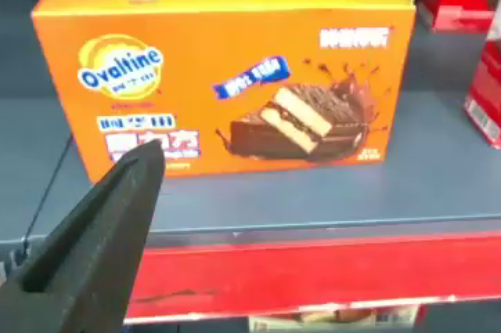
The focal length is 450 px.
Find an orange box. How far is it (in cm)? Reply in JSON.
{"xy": [230, 72], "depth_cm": 24.2}
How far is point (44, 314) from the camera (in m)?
0.069
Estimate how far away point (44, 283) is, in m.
0.077
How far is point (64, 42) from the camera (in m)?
0.220
